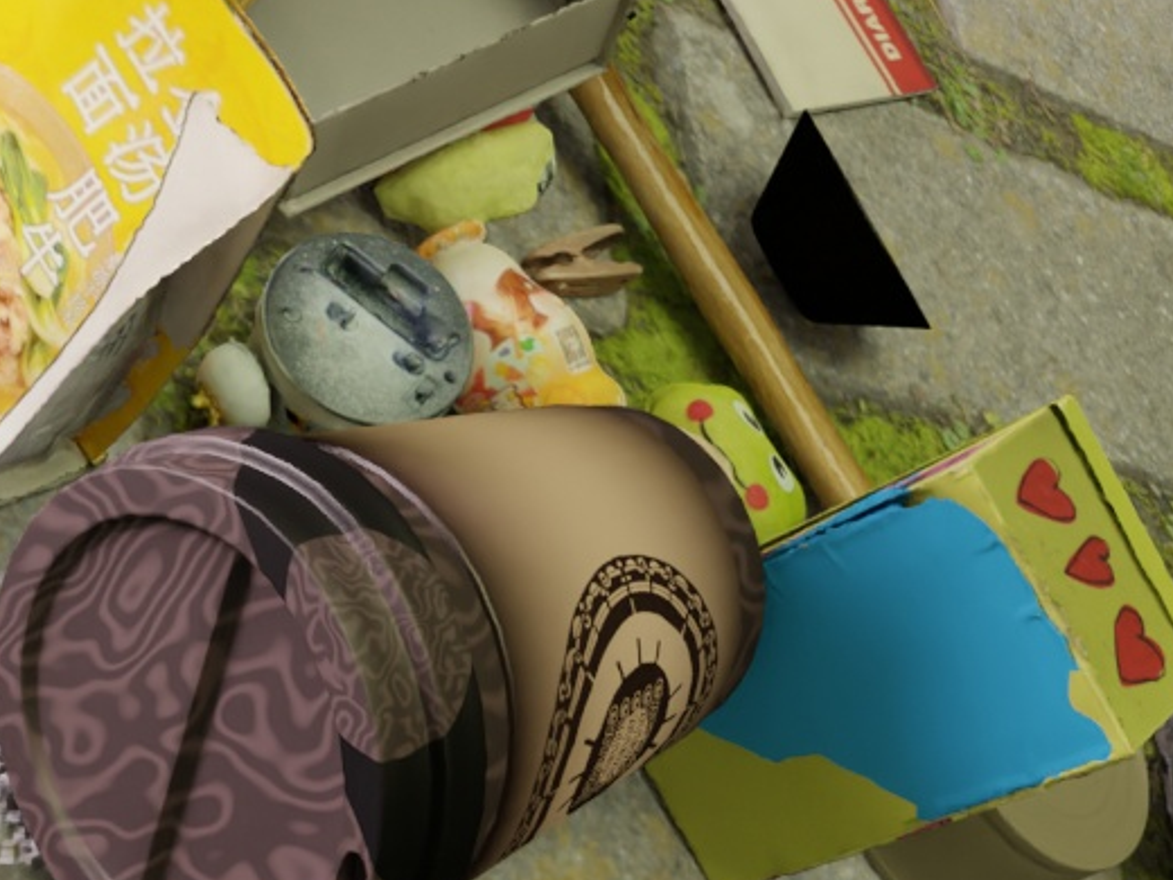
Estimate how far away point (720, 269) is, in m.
0.95
